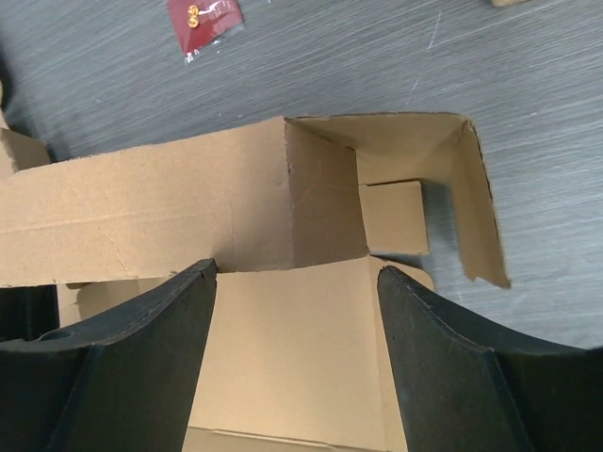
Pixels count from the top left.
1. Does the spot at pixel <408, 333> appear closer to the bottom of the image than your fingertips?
Yes.
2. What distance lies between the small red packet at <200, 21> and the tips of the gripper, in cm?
30.1 cm.
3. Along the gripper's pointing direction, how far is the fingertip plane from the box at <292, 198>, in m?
0.020 m.
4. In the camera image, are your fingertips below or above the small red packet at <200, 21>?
Below.
